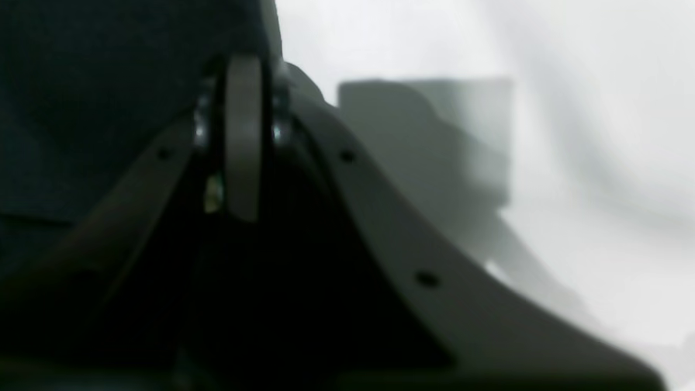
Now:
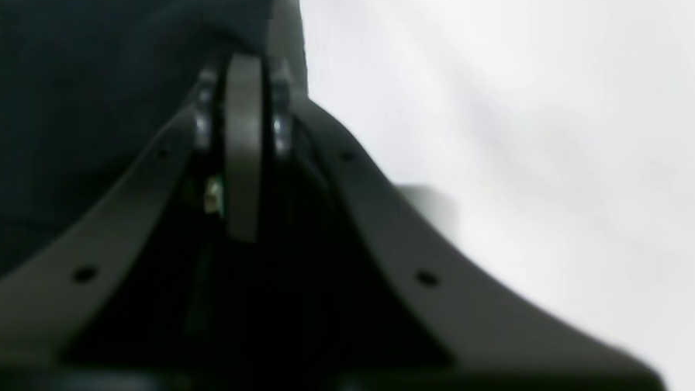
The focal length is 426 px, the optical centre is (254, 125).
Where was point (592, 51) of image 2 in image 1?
out of view
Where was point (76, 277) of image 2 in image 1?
on the gripper
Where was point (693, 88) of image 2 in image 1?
out of view
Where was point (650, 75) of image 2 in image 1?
out of view
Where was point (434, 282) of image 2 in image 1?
on the gripper
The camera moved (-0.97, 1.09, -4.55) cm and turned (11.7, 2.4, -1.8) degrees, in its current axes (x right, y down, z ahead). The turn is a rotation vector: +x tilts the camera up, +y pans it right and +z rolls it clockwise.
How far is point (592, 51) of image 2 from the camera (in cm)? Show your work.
Same point in image 1: out of view, so can't triangulate
Depth ~ 13.6 cm
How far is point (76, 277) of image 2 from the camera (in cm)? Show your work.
Same point in image 1: it moves with the camera, so can't triangulate
Depth ~ 5.7 cm
